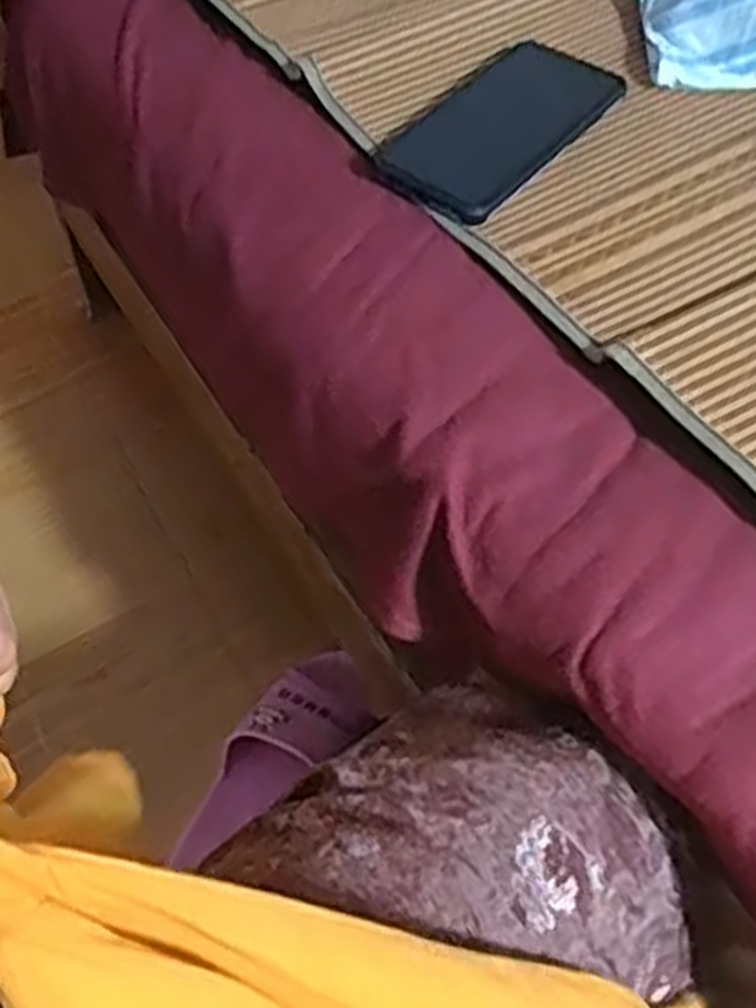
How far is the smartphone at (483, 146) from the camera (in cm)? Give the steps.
Opposite edges: (417, 201), (583, 60)
True size parallel to the image plane ≈ 13.0 cm
Size in pixels = √((583 − 417)² + (201 − 60)²) = 218 px
Focal length ≈ 1020 px
Depth = focal length × true size ÷ size in pixels = 1020 × 13.0 ÷ 218 = 60.8 cm
